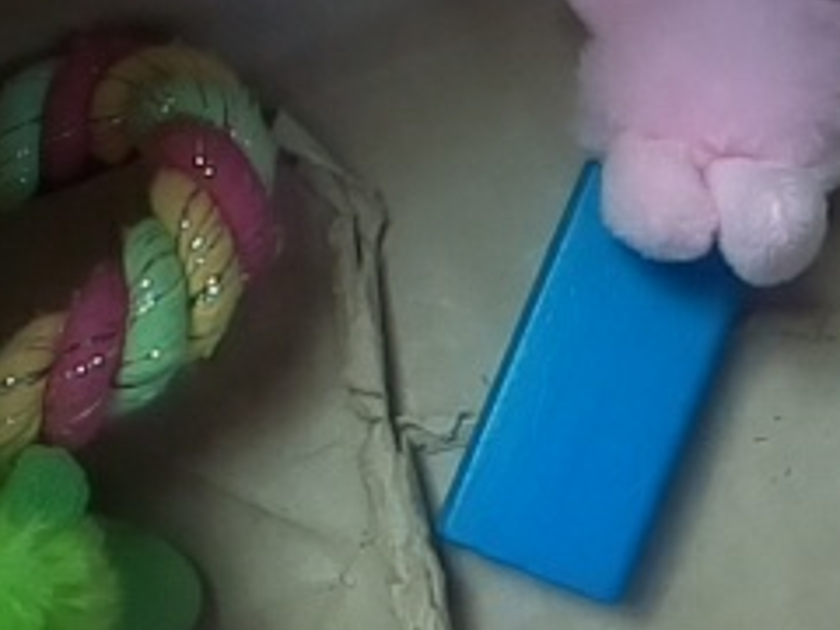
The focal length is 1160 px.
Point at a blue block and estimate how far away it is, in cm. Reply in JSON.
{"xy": [600, 390], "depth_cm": 17.2}
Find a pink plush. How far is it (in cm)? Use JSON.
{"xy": [747, 26], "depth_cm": 15.8}
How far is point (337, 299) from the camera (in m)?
0.189
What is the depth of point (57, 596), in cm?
14.3
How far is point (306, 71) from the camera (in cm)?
19.1
